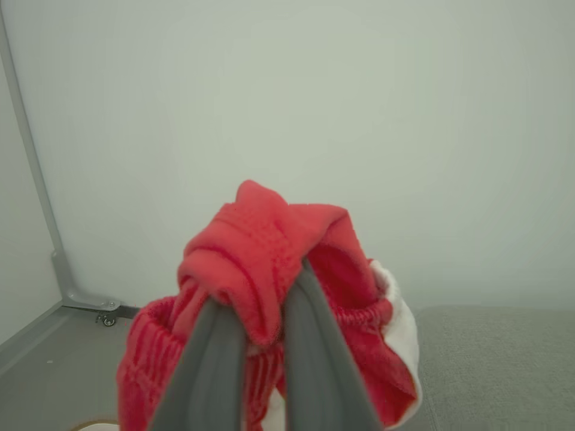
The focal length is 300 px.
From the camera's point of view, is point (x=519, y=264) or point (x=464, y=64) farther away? Point (x=519, y=264)
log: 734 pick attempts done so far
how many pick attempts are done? 734 pick attempts
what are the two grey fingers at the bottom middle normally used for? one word gripping
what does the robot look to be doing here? picking up or moving fabric
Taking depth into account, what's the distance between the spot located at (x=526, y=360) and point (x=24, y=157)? 48.4 inches
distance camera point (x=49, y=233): 35.5 inches
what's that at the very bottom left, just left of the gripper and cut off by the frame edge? round white thing with brown rim
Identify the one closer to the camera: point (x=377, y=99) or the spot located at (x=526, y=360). The spot located at (x=526, y=360)
